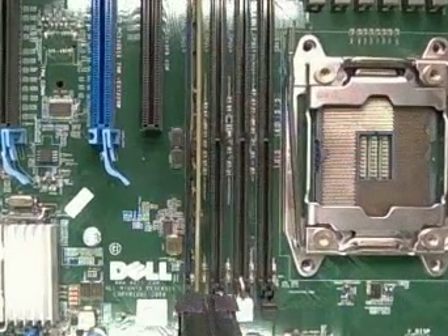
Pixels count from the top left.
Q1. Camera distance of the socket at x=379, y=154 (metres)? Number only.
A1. 0.23

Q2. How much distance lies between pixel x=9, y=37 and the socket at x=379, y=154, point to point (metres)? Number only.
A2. 0.17

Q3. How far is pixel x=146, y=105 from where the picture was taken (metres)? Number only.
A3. 0.22

